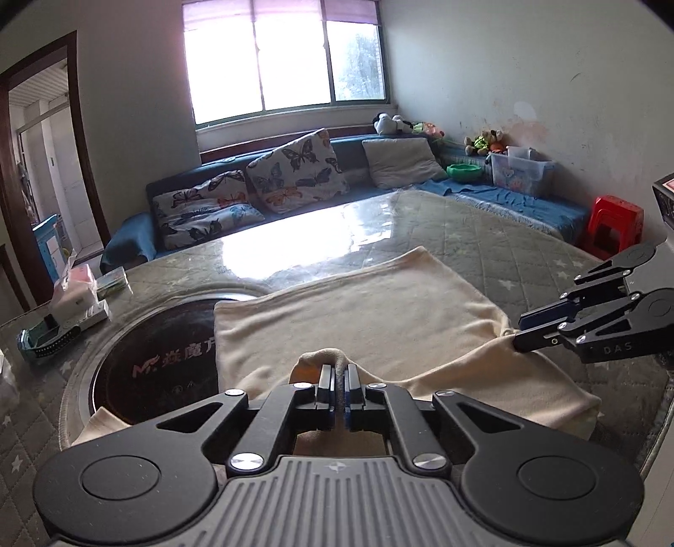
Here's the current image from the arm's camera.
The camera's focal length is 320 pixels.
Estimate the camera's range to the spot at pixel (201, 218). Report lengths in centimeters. Depth: 161.9 centimeters.
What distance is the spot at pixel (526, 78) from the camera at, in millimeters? Maybe 1477 millimeters.
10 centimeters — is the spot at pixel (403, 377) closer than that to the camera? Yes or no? no
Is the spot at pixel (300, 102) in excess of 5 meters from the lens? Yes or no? no
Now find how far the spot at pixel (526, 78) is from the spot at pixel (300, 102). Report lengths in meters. 2.011 meters or so.
